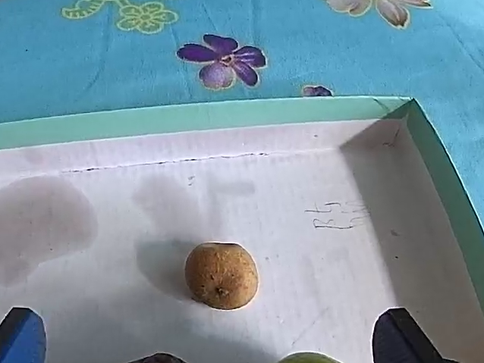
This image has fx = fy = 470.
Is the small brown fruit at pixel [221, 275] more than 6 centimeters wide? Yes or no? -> no
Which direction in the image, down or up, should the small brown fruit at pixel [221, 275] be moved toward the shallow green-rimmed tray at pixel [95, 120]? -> up
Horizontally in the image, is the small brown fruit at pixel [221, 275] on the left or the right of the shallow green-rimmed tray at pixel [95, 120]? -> right
